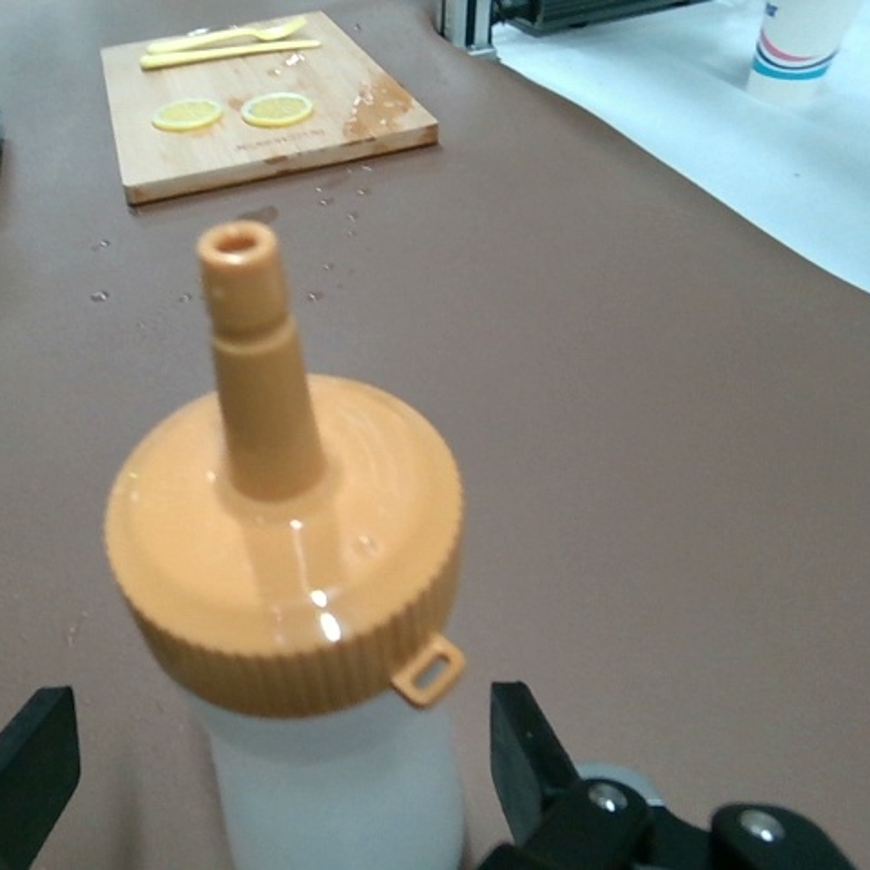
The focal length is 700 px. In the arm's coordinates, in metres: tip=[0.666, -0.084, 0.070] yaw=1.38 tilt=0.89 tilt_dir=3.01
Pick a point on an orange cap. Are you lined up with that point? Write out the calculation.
Orange cap: at (285, 544)
Going straight down, the gripper lands at: (286, 693)
Gap right in the image: about 0.009 m
Gap up in the image: about -0.018 m (as if seen from straight overhead; perspective puts the point's pixel above the landing spot)
Image right, in the arm's axes = (cos(yaw), sin(yaw)) = (cos(1.38), sin(1.38)) = (0.190, 0.982)
Image up, in the arm's axes = (-sin(yaw), cos(yaw)) = (-0.982, 0.190)
Move = gap right * image right + gap up * image up = 0.009 * (0.190, 0.982) + (-0.018) * (-0.982, 0.190) = (0.019, 0.005) m
New position = tip + move = (0.666, -0.084) + (0.019, 0.005) = (0.685, -0.079) m
Distance to move = sqrt(0.019^2 + 0.005^2) = 0.01965 m
Lined up (within 0.02 m)? 0.01965 < 0.02, so yes
